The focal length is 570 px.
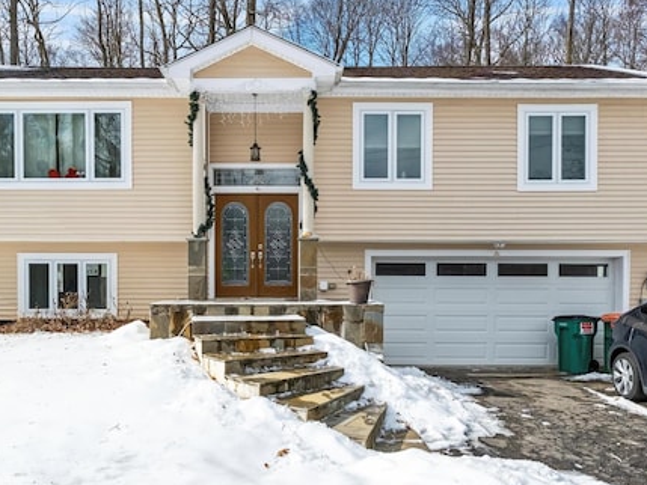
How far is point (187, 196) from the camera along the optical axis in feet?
34.1

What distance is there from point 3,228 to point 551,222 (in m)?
10.0

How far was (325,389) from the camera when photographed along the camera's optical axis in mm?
6672

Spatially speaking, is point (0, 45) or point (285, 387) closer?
point (285, 387)

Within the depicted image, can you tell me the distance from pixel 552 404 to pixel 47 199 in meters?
9.03

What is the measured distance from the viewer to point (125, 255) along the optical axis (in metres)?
10.8

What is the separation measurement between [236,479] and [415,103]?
832 centimetres

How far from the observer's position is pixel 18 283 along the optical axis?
10.6m

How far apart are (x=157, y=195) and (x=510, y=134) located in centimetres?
655

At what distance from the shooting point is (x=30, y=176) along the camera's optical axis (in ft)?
33.2

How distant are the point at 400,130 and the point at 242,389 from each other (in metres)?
6.45

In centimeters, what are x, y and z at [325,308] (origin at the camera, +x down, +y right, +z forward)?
(98, 2, 856)

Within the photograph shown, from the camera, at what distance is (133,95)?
33.7ft

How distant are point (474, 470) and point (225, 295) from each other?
7249 mm

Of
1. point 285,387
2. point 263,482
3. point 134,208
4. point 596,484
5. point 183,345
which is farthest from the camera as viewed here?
point 134,208

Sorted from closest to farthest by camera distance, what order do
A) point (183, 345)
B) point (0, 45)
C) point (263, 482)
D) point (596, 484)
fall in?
1. point (263, 482)
2. point (596, 484)
3. point (183, 345)
4. point (0, 45)

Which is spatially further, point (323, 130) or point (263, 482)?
point (323, 130)

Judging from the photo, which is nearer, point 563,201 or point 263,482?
point 263,482

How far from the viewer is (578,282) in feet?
38.4

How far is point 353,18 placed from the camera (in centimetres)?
2787

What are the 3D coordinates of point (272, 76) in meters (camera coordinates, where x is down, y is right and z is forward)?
(-2.86, -0.89, 9.93)

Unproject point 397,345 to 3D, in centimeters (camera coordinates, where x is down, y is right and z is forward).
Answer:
(205, 145, 1140)

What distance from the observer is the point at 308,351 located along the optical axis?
743 cm
